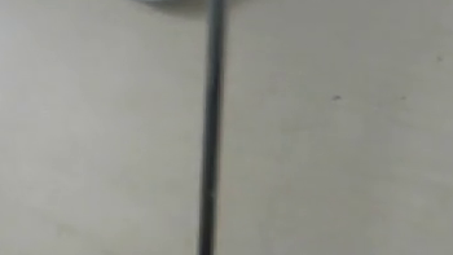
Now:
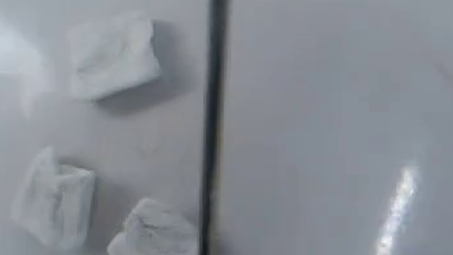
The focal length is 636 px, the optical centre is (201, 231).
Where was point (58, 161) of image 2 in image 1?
out of view
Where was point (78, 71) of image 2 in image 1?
out of view
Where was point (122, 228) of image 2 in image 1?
out of view
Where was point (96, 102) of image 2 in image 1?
out of view
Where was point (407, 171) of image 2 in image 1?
out of view
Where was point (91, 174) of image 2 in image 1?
out of view
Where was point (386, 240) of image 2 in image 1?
out of view
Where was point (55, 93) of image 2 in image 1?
out of view
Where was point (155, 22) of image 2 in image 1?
out of view
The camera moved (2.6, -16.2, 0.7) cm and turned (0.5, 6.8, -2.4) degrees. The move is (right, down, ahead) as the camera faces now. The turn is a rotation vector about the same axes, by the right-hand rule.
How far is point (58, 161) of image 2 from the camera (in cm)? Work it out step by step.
In image 1: out of view, so can't triangulate
Depth by eye: about 19.7 cm
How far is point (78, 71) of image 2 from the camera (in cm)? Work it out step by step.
In image 1: out of view, so can't triangulate
Depth by eye: about 19.7 cm
